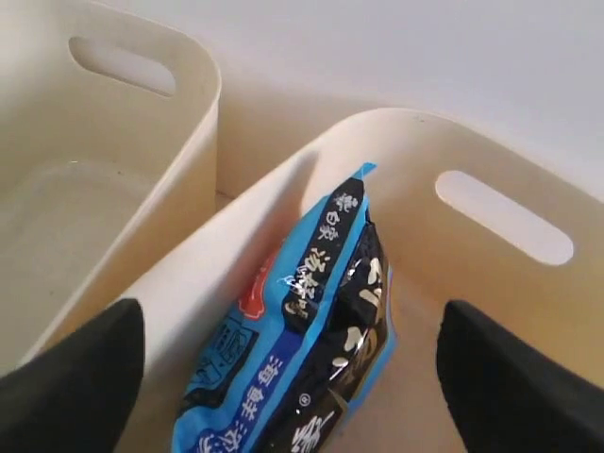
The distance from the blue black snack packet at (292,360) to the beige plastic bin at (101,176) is 249 mm.
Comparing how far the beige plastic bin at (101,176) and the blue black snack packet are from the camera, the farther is the beige plastic bin.
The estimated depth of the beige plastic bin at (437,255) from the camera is 291 mm.
